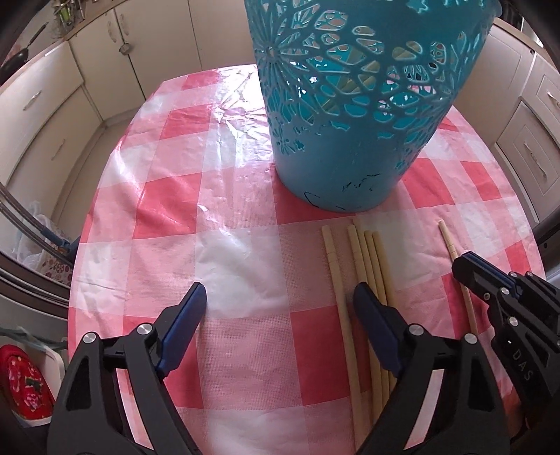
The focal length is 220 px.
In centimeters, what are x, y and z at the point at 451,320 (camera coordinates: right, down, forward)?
(11.9, 6.4, 10.1)

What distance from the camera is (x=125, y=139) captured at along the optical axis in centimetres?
18.6

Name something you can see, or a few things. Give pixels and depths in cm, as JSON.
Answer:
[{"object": "blue bin", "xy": [350, 105], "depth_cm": 6.7}]

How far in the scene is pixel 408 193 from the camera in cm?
15.1

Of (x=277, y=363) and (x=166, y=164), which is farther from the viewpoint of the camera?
(x=166, y=164)

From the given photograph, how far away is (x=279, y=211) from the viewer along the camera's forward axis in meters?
0.143

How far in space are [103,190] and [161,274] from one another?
0.113m

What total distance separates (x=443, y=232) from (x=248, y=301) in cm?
15.2

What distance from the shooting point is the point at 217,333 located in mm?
106

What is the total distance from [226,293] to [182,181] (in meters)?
0.096

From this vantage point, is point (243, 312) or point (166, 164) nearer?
point (243, 312)

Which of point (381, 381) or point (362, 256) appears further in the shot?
point (362, 256)

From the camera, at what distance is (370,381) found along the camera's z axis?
0.090 meters

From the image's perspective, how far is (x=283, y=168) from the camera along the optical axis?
0.446 ft

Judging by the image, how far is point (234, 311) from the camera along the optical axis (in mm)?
113

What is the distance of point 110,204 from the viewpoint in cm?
14.4

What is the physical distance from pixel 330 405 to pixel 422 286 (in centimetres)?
9.4

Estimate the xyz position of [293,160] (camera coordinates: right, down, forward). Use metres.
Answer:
(0.008, -0.038, 0.117)
